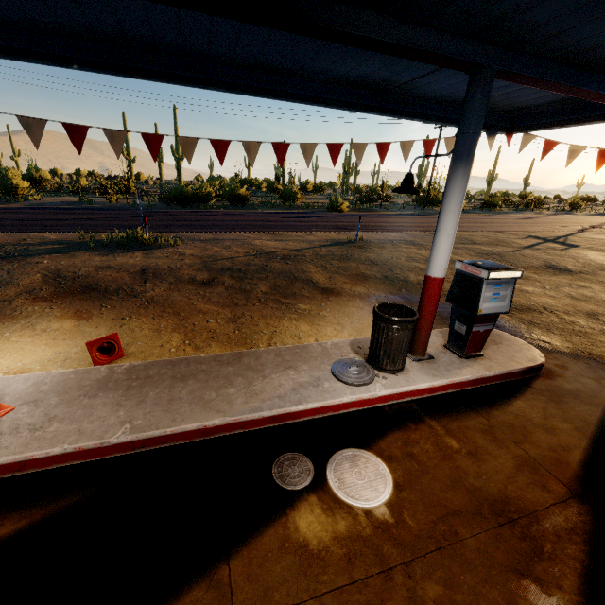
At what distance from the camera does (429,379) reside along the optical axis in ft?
14.4

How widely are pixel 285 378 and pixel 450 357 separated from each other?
280cm

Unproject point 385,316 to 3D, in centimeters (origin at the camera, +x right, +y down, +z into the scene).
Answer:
(114, 19, 415)

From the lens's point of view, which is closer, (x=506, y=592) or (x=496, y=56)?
(x=506, y=592)

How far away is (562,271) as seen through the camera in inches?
436

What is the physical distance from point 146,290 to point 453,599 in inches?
284

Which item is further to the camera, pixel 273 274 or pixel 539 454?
pixel 273 274

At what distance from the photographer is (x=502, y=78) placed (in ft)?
12.5

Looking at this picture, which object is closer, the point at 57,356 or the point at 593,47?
the point at 593,47

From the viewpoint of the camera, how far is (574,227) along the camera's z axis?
22078 millimetres

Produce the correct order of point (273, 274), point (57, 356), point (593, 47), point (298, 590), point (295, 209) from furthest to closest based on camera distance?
point (295, 209) → point (273, 274) → point (57, 356) → point (593, 47) → point (298, 590)

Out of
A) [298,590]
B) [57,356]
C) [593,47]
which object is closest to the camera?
[298,590]

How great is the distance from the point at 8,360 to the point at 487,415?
6.84m

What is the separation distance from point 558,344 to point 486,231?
1393 centimetres

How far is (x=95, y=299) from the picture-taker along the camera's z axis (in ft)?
21.3

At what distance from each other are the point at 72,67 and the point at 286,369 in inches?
203

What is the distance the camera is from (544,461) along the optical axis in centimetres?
341

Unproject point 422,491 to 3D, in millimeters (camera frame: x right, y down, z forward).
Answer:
(1181, 1862, 2986)

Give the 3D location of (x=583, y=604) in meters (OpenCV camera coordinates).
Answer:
(2.07, 2.23, 2.23)

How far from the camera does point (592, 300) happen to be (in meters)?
8.62

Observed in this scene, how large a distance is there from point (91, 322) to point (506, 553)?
21.7 feet

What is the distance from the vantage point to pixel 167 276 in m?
7.99

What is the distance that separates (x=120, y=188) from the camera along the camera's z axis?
30250mm
